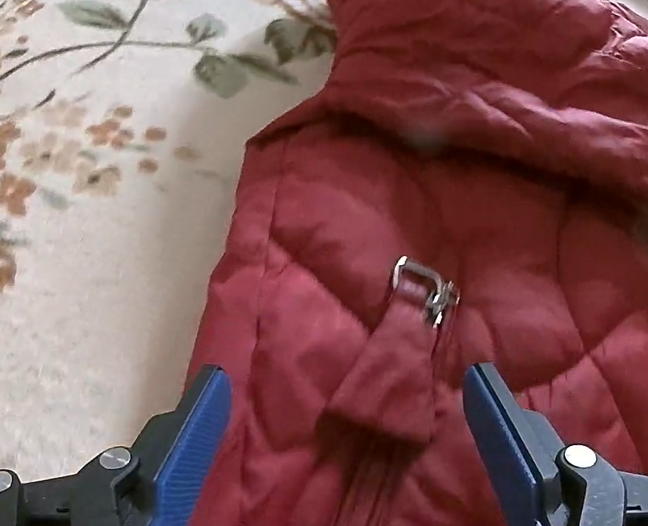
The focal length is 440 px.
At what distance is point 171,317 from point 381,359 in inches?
3.72

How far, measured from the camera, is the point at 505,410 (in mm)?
88

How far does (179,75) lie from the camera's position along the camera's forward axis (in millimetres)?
252

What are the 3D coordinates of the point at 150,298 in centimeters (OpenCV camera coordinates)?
(-7.8, 1.7, 19.0)

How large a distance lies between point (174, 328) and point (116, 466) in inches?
4.63

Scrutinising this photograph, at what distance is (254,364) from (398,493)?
0.067 meters

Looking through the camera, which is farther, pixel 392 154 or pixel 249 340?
pixel 392 154

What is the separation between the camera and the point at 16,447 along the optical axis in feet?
0.471

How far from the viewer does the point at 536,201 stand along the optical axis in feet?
0.675

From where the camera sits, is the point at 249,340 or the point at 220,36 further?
the point at 220,36

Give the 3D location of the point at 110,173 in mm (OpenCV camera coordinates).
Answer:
(-115, -47, 215)

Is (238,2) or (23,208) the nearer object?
(23,208)

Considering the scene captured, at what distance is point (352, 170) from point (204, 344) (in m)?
0.102

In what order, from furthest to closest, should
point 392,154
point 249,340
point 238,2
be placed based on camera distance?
point 238,2 → point 392,154 → point 249,340

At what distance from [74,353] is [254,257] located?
0.305 ft

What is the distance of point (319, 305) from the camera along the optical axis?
162mm

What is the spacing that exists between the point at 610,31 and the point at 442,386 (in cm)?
25.4

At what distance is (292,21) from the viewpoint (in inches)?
11.51

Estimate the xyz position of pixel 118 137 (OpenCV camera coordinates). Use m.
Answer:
(-0.117, -0.070, 0.226)

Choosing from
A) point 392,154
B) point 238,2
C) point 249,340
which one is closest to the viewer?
point 249,340

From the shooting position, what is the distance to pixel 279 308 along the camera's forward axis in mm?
157

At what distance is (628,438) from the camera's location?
0.496 ft

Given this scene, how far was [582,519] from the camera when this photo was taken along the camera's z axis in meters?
0.054
